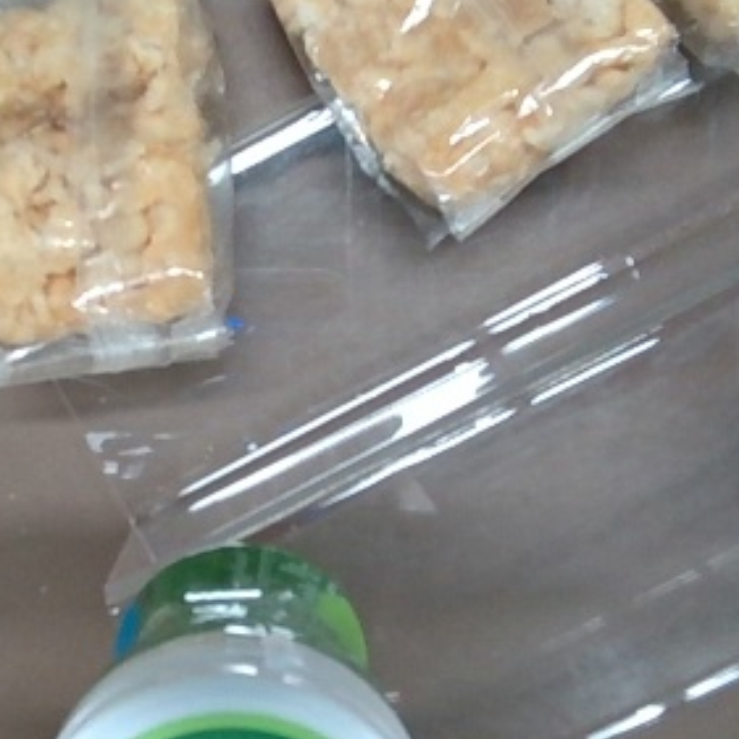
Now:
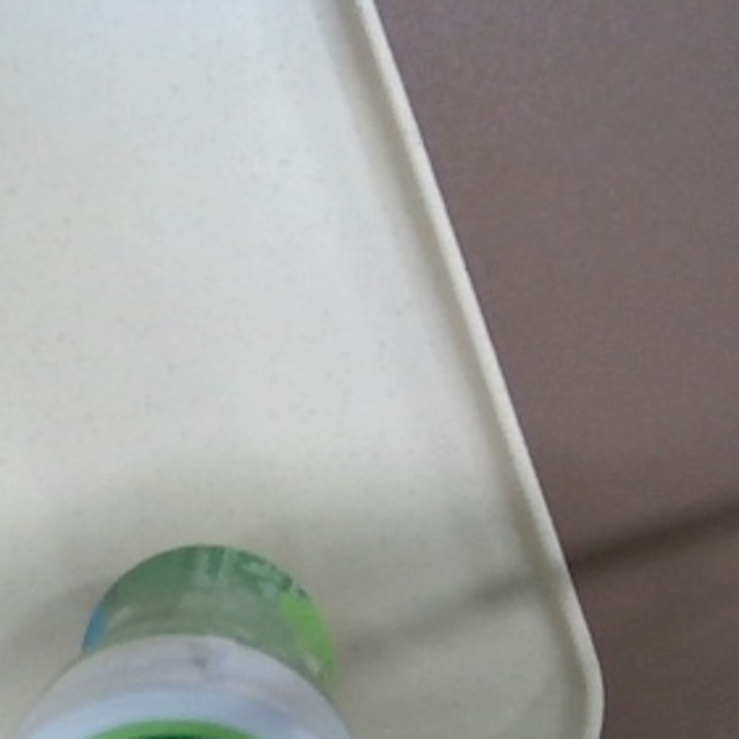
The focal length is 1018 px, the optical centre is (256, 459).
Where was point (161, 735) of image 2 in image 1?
moved
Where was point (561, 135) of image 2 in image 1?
out of view
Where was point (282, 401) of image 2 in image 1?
out of view
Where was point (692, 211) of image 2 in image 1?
out of view
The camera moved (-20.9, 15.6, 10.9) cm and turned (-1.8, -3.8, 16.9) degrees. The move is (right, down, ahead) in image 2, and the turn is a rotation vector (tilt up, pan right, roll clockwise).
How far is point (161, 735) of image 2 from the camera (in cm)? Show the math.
Match in image 1: it moved, so can't triangulate
Depth ≈ 12.5 cm
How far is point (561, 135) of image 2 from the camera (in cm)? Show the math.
Match in image 1: out of view, so can't triangulate
Depth ≈ 20.9 cm
